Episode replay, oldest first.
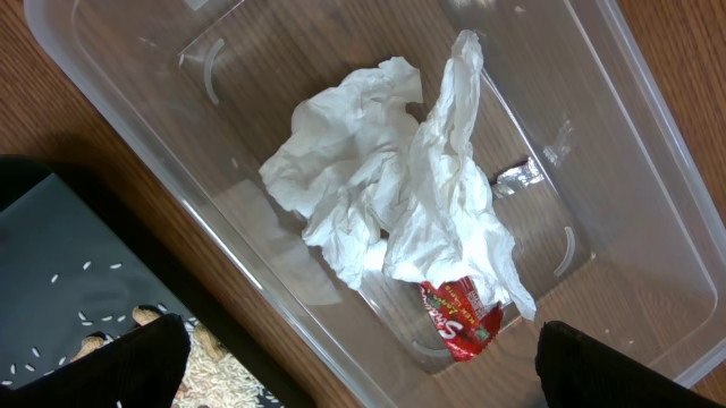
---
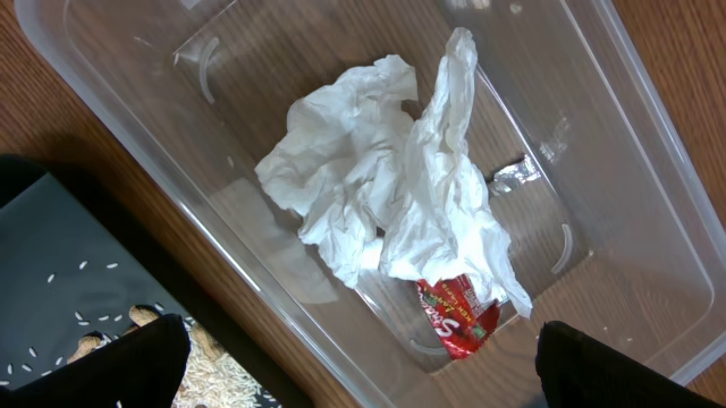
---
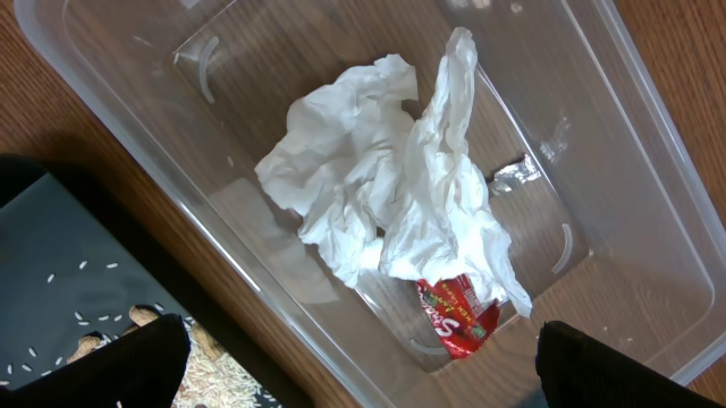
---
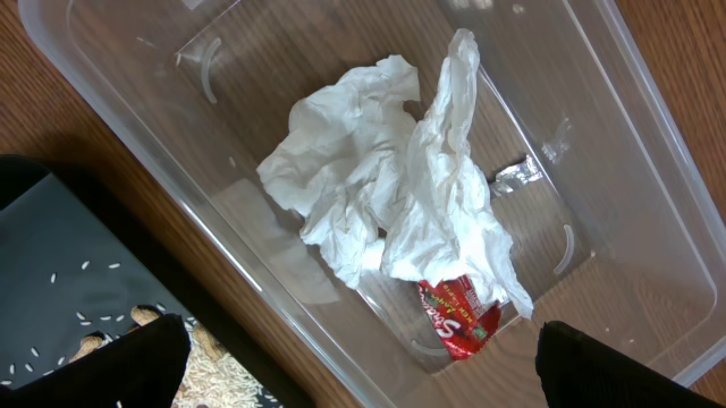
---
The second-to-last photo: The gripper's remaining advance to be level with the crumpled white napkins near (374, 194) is 11 centimetres.
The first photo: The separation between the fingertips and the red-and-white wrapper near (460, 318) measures 14 centimetres.
